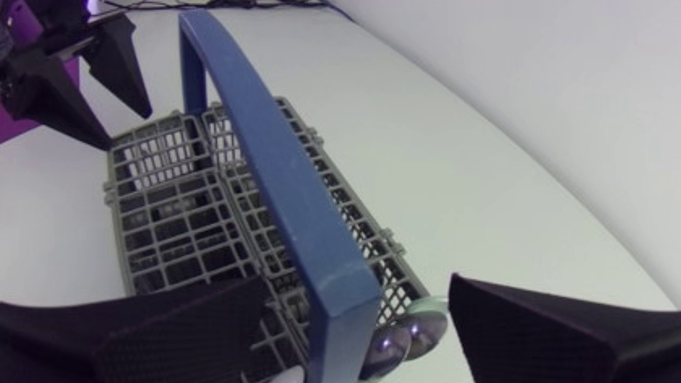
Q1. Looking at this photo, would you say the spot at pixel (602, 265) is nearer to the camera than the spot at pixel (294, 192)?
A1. No.

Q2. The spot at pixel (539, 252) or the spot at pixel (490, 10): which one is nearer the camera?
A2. The spot at pixel (539, 252).

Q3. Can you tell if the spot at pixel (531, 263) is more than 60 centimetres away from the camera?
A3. No.

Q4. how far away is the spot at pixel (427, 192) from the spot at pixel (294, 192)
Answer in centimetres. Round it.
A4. 33 centimetres.

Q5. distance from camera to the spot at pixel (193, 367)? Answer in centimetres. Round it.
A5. 7 centimetres.

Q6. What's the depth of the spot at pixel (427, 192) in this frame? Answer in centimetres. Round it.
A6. 42 centimetres.

